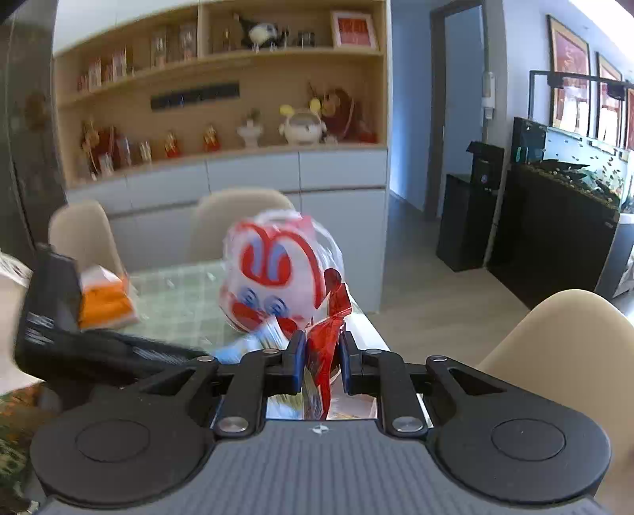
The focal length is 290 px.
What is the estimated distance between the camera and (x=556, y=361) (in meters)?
0.397

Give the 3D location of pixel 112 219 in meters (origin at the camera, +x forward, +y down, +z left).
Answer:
(1.200, -0.238, 1.037)

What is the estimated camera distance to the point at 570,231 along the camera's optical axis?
129.0cm

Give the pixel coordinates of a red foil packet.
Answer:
[327,341]

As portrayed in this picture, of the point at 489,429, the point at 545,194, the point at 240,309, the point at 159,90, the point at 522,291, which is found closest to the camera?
the point at 489,429

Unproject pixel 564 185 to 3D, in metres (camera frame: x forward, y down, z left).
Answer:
(1.277, -0.489, -1.465)

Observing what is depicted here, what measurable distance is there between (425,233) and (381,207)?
1.525 m

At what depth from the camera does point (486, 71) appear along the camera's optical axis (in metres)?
1.583

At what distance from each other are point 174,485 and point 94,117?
6.162 ft

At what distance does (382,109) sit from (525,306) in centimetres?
165.7

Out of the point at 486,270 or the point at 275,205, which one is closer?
the point at 275,205

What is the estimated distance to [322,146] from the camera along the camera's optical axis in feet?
4.204

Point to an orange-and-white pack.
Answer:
(105, 301)

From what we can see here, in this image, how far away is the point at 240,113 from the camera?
1342 millimetres

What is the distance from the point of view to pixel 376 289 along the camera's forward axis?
1.693 meters

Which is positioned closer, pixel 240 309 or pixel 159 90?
pixel 240 309

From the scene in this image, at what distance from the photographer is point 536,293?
5.368 ft

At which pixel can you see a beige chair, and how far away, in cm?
[563, 349], 39.2 cm

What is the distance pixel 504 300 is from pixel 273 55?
209.2 cm

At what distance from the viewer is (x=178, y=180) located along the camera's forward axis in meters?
1.205
